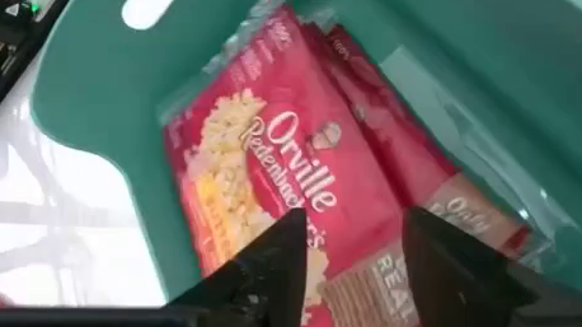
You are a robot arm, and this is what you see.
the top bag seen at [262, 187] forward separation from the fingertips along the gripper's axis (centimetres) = 7.4
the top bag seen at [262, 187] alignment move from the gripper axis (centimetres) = 3.3 left and 2.5 down
